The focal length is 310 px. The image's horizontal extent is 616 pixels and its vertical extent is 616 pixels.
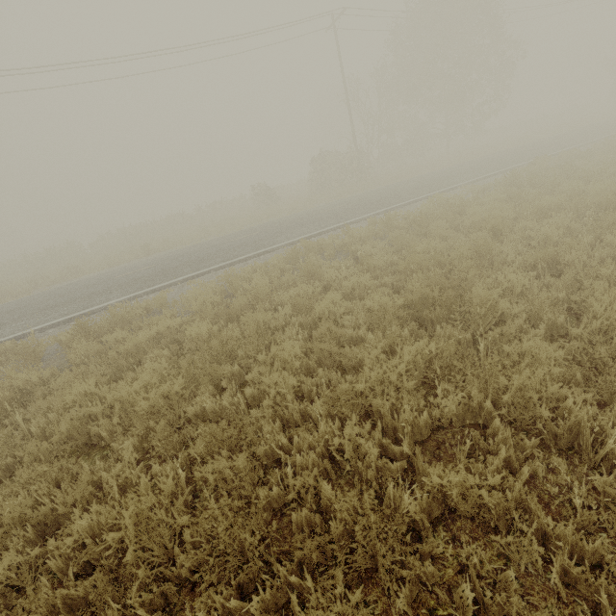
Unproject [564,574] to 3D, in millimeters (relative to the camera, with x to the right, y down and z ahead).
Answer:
(1666, 1728, 2000)

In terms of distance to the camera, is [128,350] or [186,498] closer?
[186,498]

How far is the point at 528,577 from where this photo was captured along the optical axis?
6.84 ft

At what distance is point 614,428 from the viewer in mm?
2457

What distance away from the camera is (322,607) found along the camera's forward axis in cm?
219

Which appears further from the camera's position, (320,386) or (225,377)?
(225,377)

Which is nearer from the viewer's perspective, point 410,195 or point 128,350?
point 128,350

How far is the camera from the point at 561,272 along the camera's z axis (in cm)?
536

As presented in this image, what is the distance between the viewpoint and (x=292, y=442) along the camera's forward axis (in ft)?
11.5

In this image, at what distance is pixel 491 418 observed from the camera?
3.10m

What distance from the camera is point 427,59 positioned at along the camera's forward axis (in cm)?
2402

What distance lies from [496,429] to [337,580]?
1734 millimetres

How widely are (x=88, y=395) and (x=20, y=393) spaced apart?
6.98 ft

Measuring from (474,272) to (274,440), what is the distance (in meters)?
4.31

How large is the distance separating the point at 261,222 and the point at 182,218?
40.5ft

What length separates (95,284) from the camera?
1258 centimetres

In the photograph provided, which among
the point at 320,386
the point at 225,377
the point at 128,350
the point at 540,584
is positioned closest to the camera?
the point at 540,584

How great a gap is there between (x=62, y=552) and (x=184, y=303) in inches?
252

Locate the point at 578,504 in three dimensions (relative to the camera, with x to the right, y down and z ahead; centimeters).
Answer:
(191, 139, 218)

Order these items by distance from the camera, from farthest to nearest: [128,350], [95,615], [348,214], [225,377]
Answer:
[348,214] > [128,350] > [225,377] > [95,615]

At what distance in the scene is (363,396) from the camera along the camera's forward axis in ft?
11.1

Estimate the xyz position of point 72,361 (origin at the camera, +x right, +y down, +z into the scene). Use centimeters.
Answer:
(-482, 109, 631)

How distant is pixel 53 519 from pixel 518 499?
4.41m
